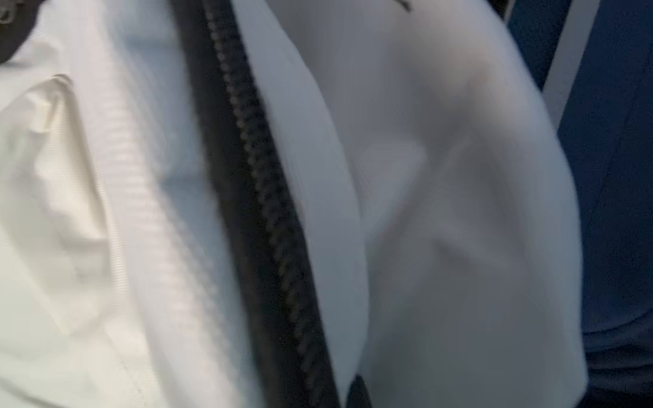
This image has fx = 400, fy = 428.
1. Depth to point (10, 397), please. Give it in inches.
6.5 in
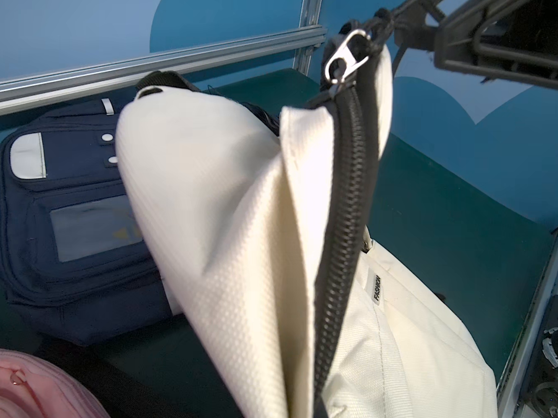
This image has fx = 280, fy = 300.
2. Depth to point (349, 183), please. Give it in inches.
3.4 in
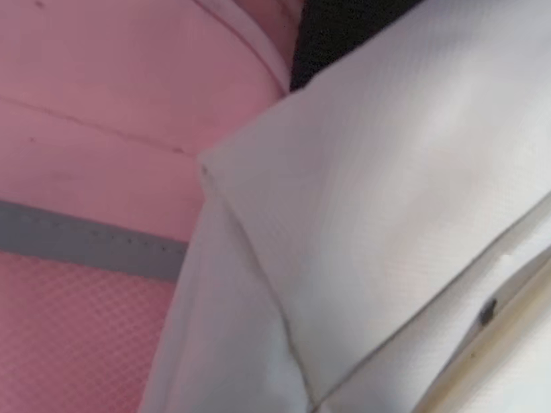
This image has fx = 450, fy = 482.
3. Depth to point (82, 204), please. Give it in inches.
3.7 in
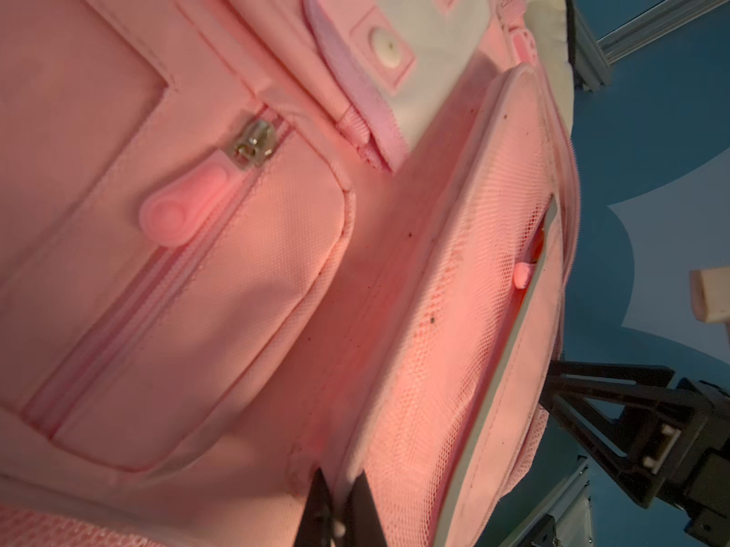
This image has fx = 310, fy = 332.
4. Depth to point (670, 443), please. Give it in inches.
7.3 in
